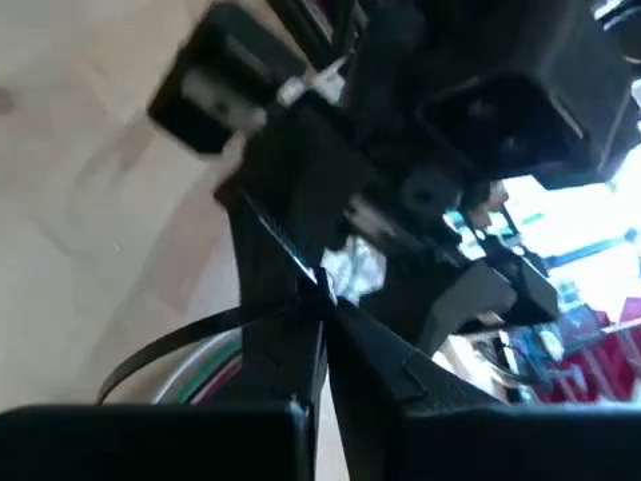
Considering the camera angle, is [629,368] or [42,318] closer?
[42,318]

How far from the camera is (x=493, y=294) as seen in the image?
0.538 ft

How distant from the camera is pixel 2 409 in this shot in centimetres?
11.4

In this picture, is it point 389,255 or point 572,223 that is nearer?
point 389,255

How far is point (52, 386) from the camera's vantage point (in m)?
0.128

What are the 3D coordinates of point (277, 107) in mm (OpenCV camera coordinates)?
(-14, -42, 138)

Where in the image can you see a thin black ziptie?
[171,341]

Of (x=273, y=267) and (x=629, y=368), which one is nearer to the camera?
(x=273, y=267)

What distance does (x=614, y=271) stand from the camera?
3.394m

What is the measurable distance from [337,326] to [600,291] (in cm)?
395.1

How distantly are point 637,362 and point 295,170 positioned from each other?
3.945 metres

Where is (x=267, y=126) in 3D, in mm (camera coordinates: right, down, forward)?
(-17, -37, 138)

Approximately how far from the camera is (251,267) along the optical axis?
13.0 centimetres

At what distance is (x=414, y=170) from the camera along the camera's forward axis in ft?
0.513

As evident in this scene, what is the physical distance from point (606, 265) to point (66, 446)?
4014mm

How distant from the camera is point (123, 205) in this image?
18.3cm

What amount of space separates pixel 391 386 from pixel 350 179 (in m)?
0.085

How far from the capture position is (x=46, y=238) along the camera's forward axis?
14.6 centimetres
